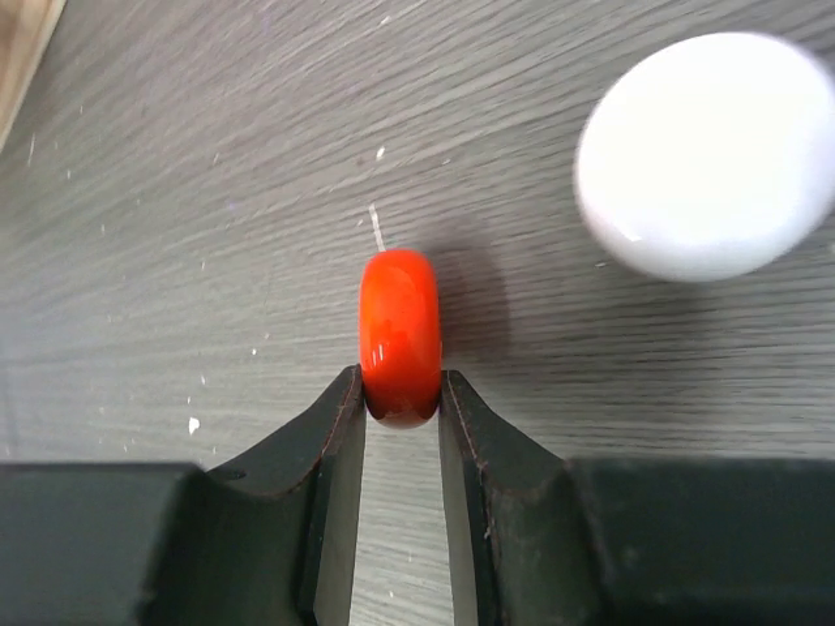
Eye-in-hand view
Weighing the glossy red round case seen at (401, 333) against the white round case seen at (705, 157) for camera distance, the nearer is the white round case.
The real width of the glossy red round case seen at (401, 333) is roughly 2 centimeters.
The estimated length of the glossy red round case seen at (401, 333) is 4 centimeters.
